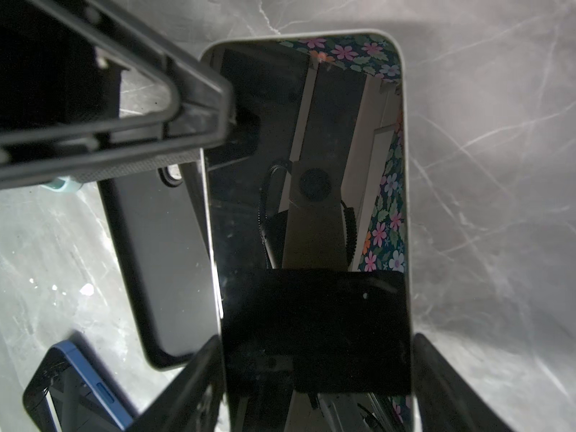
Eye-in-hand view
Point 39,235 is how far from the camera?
The photo places point 39,235 at a depth of 22.6 cm.
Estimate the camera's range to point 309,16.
In this image, the depth of point 309,16 is roughly 13.6 cm.
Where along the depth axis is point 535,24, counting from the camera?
From the viewpoint of this photo, point 535,24 is 9.9 cm away.
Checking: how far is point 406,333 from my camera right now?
Point 406,333 appears at a camera distance of 8.0 cm.
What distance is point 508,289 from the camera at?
Measured from the camera, point 508,289 is 10.8 cm away.
